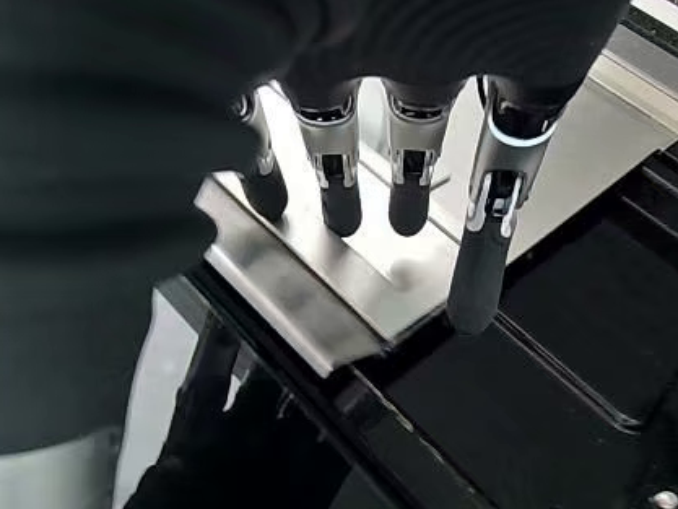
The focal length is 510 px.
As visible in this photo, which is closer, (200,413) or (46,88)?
(46,88)

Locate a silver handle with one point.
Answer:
(410,226)

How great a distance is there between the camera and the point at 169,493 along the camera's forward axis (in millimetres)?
130

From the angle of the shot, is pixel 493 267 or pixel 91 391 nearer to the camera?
pixel 91 391

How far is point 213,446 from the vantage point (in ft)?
0.452

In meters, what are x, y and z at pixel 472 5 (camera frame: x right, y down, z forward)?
(0.017, -0.032, 0.068)

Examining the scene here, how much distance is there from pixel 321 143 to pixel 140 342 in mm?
84

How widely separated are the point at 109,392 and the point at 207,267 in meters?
0.108

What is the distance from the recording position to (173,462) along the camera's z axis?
5.32 inches

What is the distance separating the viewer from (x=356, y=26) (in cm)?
6.9

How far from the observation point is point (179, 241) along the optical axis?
0.062 m

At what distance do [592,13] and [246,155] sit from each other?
0.050 meters

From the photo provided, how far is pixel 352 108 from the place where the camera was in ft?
0.421

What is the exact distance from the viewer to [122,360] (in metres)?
0.064

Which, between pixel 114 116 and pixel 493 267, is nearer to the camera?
pixel 114 116

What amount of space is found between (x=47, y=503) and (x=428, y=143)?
11.3 cm

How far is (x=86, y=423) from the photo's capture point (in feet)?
0.206

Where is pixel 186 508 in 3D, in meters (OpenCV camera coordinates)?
(-0.039, 0.065, 0.128)
